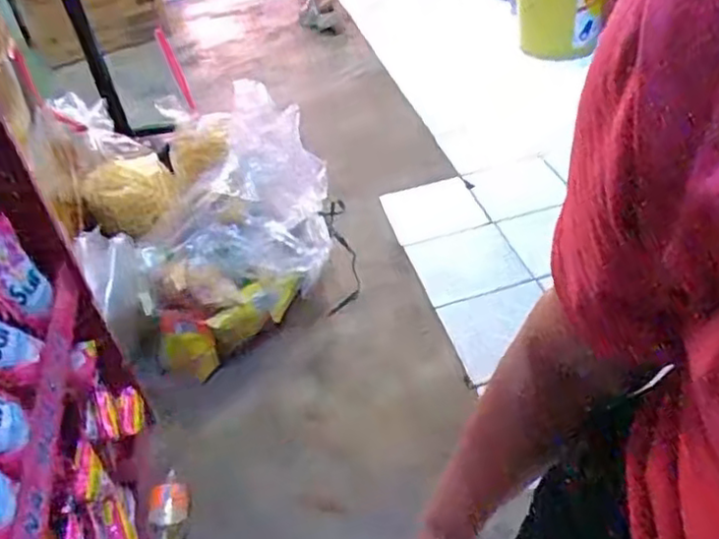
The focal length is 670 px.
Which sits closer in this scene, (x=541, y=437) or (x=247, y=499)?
(x=541, y=437)

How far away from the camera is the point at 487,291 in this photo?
48.44 inches

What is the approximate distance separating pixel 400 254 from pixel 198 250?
0.411 metres

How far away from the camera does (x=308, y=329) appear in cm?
116.3

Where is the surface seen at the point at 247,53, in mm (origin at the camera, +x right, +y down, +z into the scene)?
(-365, -707, 2239)

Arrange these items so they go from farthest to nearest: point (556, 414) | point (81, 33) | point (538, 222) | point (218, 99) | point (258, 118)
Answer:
point (218, 99), point (81, 33), point (538, 222), point (258, 118), point (556, 414)

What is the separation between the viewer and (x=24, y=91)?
3.608ft

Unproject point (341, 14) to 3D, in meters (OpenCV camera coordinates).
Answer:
(-0.056, -0.818, 2.171)

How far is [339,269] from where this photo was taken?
121.5cm

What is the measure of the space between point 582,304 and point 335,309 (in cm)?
93.6

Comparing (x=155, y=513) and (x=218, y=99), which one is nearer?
(x=155, y=513)

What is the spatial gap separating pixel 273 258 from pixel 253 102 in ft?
0.888

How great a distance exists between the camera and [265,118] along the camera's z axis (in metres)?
1.186

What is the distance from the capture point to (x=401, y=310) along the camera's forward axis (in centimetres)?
119.3

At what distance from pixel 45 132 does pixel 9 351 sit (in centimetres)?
59.3

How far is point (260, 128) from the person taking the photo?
1.183 metres

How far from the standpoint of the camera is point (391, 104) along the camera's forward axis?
1.662m

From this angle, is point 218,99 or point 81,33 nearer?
point 81,33

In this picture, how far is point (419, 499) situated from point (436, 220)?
0.656m

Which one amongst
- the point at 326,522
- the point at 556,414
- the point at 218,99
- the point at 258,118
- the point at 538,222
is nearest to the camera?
the point at 556,414

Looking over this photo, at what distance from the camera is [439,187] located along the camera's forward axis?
4.926 feet

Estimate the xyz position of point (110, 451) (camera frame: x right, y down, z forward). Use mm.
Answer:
(-340, 250, 950)

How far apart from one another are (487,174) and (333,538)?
92.8cm
